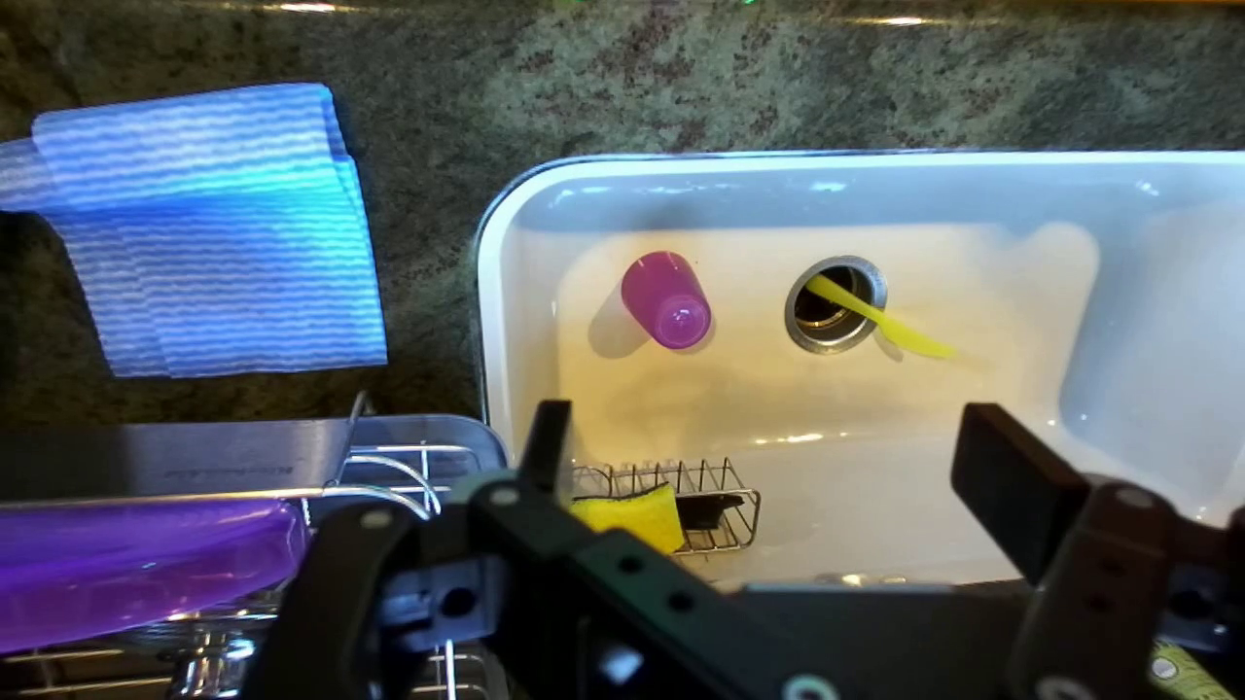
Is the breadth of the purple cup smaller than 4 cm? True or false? false
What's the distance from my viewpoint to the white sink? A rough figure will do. 79 cm
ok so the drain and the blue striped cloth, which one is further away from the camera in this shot the drain
